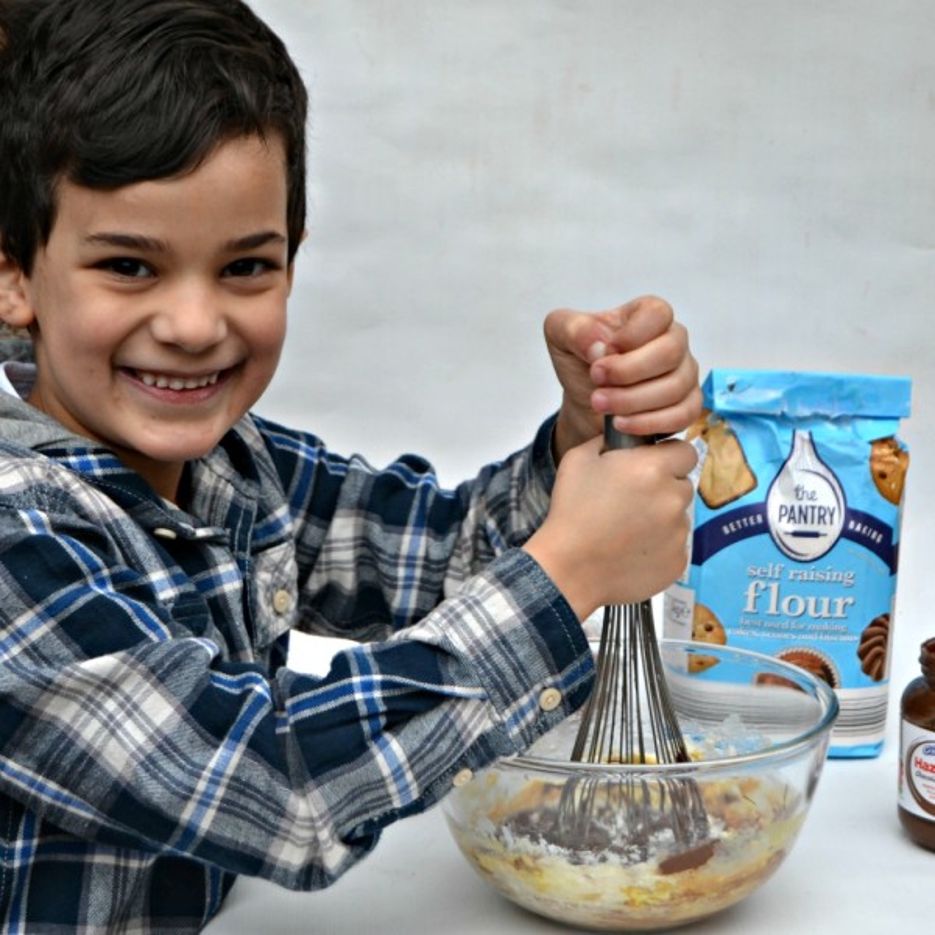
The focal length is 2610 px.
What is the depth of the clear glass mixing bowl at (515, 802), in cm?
113.9
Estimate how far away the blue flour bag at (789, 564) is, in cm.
137.1
